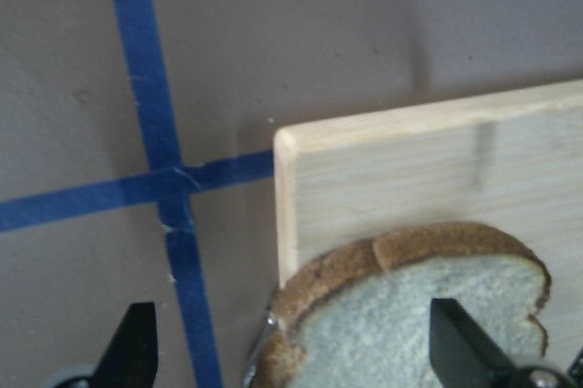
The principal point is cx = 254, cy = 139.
Prompt: What are the components, in centimeters, of the vector that starts at the fingertips and ends at the bread? Use camera axes x right, y down, z forward.
Response: (1.8, -0.5, -1.5)

